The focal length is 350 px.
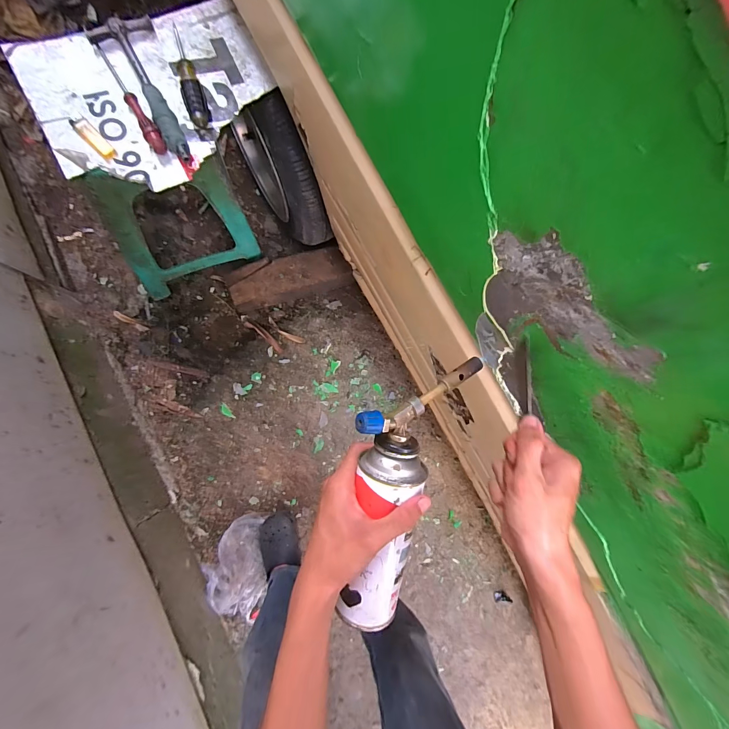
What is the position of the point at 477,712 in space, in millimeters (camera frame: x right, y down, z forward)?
(328, 1012, 1018)

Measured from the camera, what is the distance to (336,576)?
28.9 cm

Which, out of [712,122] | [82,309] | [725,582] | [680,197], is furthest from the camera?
[82,309]

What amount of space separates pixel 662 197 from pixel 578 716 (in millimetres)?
364

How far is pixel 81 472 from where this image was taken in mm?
652

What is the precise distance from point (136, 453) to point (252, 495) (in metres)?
0.312

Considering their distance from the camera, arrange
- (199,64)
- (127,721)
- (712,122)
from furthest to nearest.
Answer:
(199,64), (127,721), (712,122)

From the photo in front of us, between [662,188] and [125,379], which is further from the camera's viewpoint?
[125,379]

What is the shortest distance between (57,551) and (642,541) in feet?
2.527

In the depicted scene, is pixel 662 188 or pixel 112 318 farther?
pixel 112 318

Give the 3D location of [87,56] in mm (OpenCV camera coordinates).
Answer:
(-448, -499, 566)

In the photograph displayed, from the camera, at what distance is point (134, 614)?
610 millimetres

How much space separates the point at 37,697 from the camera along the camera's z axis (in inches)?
16.64

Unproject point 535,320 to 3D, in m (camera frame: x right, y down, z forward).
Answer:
(0.156, -0.040, 0.319)

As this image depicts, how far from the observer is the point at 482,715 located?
1016 mm

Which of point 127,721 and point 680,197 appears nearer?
point 680,197

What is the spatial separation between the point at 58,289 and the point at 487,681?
1576 millimetres

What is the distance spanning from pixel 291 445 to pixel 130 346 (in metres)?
0.523

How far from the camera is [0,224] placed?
72.9cm

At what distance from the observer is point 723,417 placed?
0.711ft

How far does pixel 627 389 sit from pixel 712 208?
0.141 m

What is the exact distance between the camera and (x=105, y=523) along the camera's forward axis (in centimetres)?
64.5

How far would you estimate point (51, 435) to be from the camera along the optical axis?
618mm
